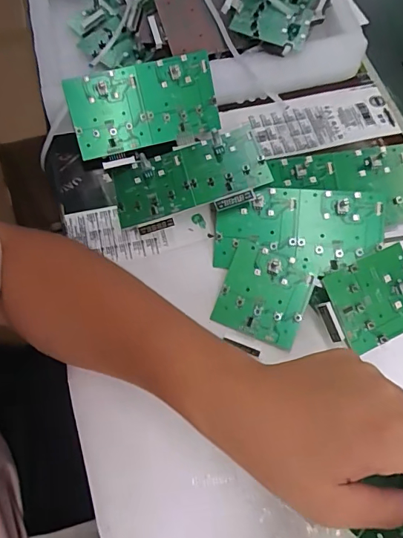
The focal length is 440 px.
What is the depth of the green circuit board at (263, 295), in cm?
39.2
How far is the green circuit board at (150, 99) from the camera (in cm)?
45.6
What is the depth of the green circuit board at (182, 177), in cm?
43.7
